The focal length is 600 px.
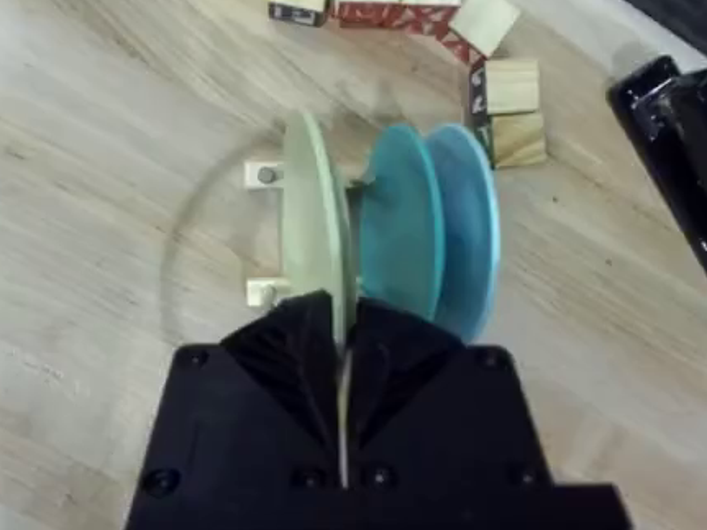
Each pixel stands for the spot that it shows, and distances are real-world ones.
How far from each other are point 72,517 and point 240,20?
31.4 cm

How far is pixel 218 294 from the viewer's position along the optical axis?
357 millimetres

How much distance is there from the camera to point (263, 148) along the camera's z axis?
0.351m

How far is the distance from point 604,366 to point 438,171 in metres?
0.192

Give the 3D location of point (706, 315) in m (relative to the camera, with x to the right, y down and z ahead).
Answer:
(0.228, 0.033, 0.395)

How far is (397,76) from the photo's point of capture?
35.5 cm

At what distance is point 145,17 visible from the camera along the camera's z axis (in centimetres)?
33.5

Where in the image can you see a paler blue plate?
[469, 228]

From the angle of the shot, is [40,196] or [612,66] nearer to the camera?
[40,196]

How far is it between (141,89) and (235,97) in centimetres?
5.3

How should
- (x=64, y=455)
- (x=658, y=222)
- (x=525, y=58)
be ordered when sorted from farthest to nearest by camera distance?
(x=658, y=222) → (x=64, y=455) → (x=525, y=58)

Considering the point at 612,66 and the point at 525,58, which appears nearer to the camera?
the point at 525,58

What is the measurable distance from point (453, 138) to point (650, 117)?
15.3 cm

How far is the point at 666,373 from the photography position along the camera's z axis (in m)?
0.396

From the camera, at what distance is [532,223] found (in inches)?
14.74

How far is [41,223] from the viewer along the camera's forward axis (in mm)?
341

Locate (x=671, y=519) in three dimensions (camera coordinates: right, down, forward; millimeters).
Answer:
(214, 172, 409)

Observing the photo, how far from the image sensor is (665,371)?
0.396 metres
